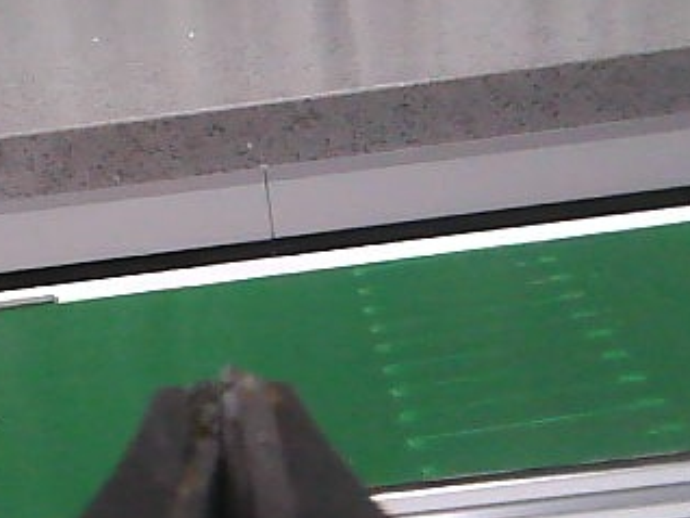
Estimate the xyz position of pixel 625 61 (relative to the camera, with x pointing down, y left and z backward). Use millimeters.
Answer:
(-108, -152, -601)

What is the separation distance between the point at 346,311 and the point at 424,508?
0.377ft

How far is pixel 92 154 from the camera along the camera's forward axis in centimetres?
58.6

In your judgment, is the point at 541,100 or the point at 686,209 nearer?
the point at 541,100

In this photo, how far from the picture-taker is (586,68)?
0.60m

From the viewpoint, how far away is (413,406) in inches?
13.94

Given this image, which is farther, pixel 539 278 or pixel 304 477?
pixel 539 278

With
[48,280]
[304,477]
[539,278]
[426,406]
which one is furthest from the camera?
[48,280]

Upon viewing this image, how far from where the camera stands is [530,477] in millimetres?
319

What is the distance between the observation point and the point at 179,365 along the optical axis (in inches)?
15.37

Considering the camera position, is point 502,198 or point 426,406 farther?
point 502,198

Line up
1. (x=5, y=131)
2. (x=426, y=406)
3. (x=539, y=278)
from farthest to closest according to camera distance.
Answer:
(x=5, y=131) > (x=539, y=278) > (x=426, y=406)

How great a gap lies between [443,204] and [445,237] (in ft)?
0.06

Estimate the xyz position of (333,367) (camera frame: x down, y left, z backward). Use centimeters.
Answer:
(3.8, 0.4, -38.0)

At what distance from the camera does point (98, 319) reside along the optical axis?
42.9cm

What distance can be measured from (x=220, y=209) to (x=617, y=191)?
0.763ft

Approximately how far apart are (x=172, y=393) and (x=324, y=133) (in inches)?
19.31

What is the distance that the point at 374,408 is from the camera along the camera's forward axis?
35.5 centimetres

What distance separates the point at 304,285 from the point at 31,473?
0.484 feet

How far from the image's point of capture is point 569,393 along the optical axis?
0.35 meters

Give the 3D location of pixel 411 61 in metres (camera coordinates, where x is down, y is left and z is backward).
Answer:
(-0.116, -0.039, -0.630)

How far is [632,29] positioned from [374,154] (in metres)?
0.17

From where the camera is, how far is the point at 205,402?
114mm
